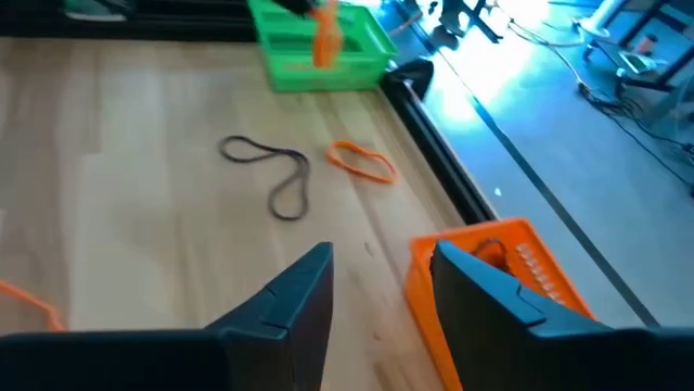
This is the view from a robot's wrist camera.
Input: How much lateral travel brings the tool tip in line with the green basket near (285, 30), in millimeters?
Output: 97 to the left
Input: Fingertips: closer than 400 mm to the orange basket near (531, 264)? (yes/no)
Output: Yes
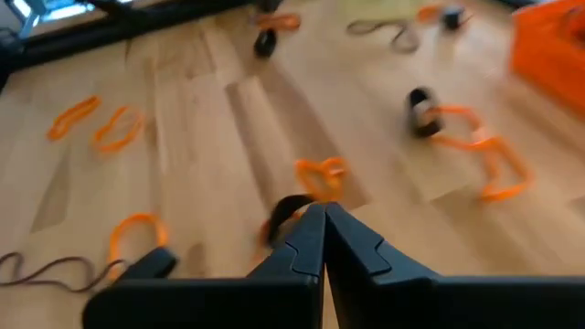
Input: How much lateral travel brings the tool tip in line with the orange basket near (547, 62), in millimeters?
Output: 233 to the right
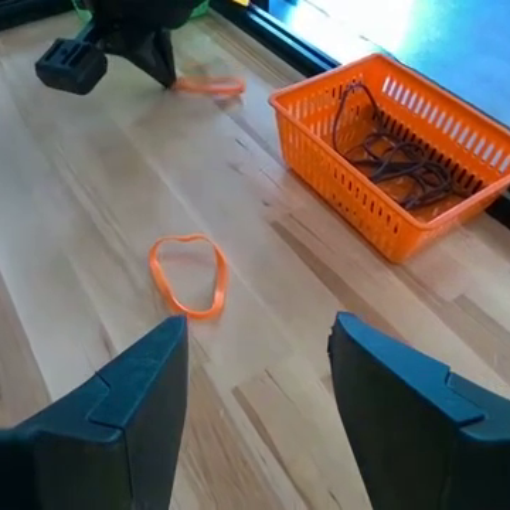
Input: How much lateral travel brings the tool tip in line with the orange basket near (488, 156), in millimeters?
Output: 173 to the right
